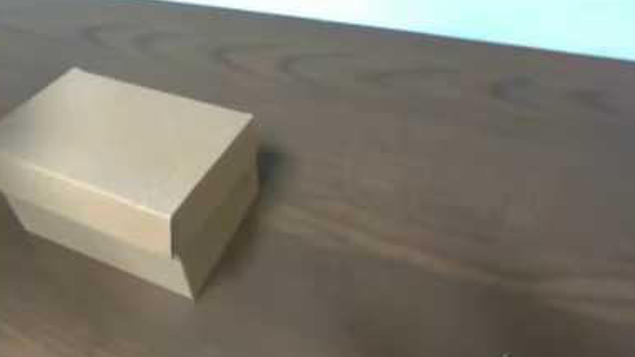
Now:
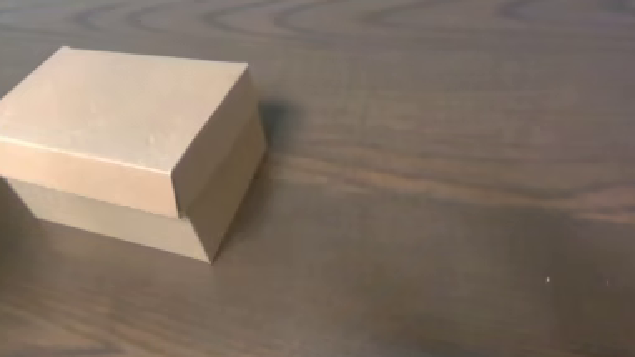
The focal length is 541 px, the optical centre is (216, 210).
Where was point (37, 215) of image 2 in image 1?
[27, 228]
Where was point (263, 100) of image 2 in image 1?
[260, 145]
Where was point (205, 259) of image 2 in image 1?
[188, 296]
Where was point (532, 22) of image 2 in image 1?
[519, 105]
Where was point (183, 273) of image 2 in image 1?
[166, 306]
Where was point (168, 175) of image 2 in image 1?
[168, 219]
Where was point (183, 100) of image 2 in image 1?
[188, 143]
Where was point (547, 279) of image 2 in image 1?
out of view
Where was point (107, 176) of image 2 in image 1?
[107, 210]
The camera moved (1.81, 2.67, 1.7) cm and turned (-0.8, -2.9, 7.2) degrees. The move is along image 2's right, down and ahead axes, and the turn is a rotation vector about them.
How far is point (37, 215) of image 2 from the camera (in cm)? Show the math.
In image 1: (27, 228)
Lens distortion: small
Corrected for the turn = (27, 228) rotated by (0.8, 2.9, -7.2) degrees = (60, 242)
Parallax in y = 242 − 215 = 27 px
Pixels from centre = 242 − 210 = 32 px
Depth = (focal length × move down − pixels from centre × move ahead) ÷ parallax = (541 × 2.67 − 32 × 1.7) ÷ 27 = (1444.47 − 54.4) ÷ 27 = 1390.07 ÷ 27 = 51.5 cm
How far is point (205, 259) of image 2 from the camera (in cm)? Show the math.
In image 1: (188, 296)
Lens distortion: small
Corrected for the turn = (188, 296) rotated by (0.8, 2.9, -7.2) degrees = (226, 289)
Parallax in y = 289 − 259 = 30 px
Pixels from centre = 289 − 210 = 79 px
Depth = (focal length × move down − pixels from centre × move ahead) ÷ parallax = (541 × 2.67 − 79 × 1.7) ÷ 30 = (1444.47 − 134.3) ÷ 30 = 1310.17 ÷ 30 = 43.7 cm
